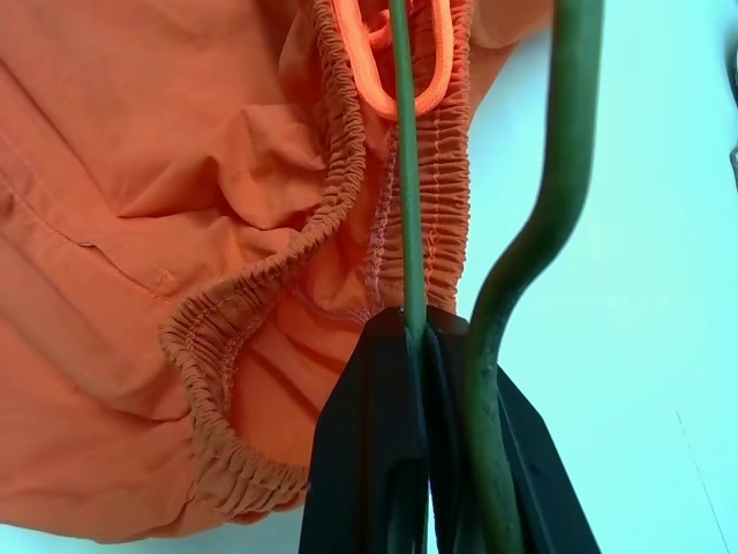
- depth check: the point at (209, 144) vs the point at (406, 366), which is farther
- the point at (209, 144)
- What depth does the camera see the point at (58, 304) at? No need to be exact.
- 0.13 meters
- Could you tell me how far apart the point at (58, 304) and the point at (170, 407) really are? No need to be exact.
- 0.05 meters
- Camera-wise, the point at (170, 407) or the point at (173, 106), which is closer?
- the point at (170, 407)
- What's the camera's distance to the point at (39, 300)? No need to be exact.
- 0.13 meters
- Depth to the point at (215, 215), please. No need to be exact.
- 0.15 meters
- Please determine how far apart the point at (209, 144) and the point at (406, 366) are. No need to be exact.
- 0.11 meters
